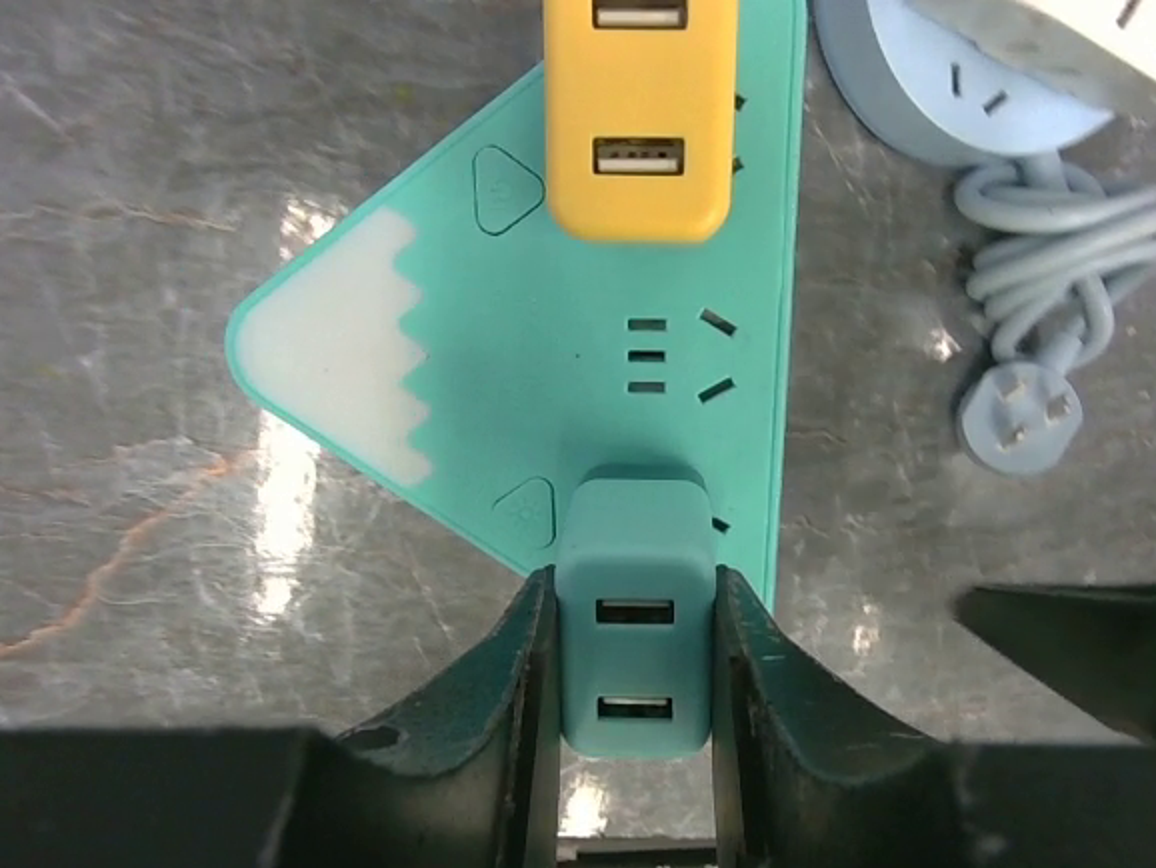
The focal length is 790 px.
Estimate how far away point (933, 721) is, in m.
0.310
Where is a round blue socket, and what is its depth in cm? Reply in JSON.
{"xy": [911, 103], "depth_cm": 20.6}
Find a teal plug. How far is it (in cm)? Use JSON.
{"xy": [635, 603], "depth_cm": 12.7}
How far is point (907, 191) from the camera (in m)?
0.243
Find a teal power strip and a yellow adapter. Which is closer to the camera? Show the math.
Teal power strip: pixel (603, 341), depth ≈ 15.5 cm
Yellow adapter: pixel (637, 121), depth ≈ 10.9 cm
Comparison: 10.9 < 15.5
Answer: yellow adapter
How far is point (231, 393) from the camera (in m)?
0.212
